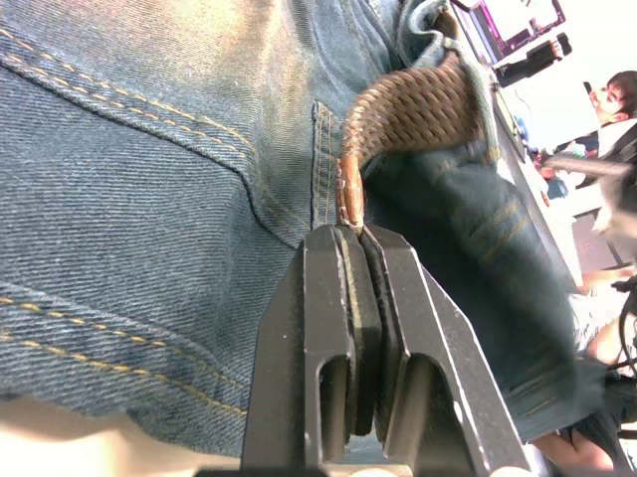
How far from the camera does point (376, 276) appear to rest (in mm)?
71

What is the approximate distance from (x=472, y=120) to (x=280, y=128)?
2.88 inches

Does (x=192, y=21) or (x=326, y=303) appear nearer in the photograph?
(x=326, y=303)

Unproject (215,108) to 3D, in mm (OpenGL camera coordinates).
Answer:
(-30, 38, -116)

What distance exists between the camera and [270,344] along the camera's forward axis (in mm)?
61

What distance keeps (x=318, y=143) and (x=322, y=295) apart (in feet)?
0.353

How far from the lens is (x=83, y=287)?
7.3 cm

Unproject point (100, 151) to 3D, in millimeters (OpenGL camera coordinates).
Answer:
(-48, 19, -85)

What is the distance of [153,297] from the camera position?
8.1cm

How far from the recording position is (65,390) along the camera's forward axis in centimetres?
6.6

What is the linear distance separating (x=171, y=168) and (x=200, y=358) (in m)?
0.047

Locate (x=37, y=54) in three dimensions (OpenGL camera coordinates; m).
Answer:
(-0.061, 0.040, -0.084)

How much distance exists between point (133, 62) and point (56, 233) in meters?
0.054

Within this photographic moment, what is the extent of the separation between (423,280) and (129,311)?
2.22 inches

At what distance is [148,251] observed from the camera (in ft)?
0.278

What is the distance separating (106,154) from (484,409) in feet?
0.288

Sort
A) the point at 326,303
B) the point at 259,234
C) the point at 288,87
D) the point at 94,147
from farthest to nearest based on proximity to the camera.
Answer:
the point at 288,87, the point at 259,234, the point at 94,147, the point at 326,303

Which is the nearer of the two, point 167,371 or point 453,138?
point 167,371

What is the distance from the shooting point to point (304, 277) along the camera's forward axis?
6.8 cm

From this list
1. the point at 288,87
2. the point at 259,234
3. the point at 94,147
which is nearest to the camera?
the point at 94,147

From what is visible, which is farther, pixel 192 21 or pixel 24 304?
pixel 192 21

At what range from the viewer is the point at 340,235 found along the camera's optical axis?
0.274 feet

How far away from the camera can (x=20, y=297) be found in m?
0.066
